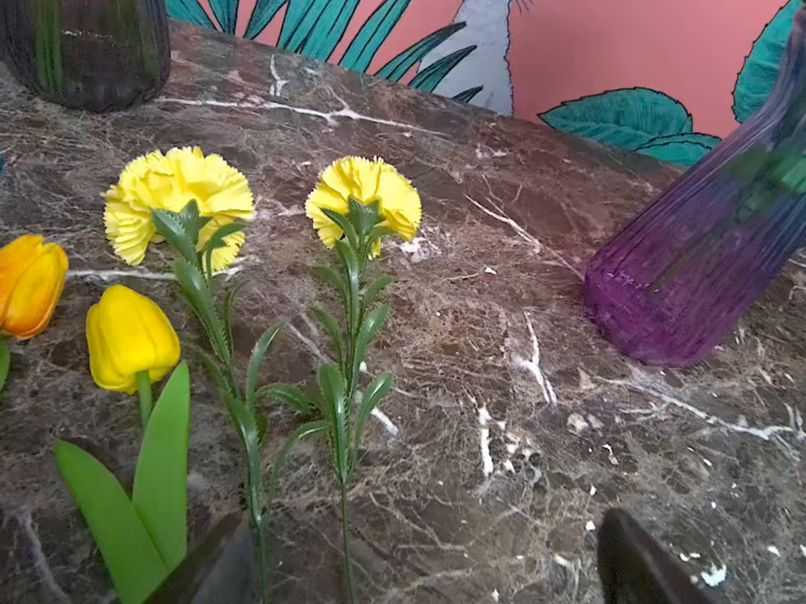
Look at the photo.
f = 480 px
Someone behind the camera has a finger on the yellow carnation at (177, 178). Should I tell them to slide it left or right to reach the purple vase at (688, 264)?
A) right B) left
A
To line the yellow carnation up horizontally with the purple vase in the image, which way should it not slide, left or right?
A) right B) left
B
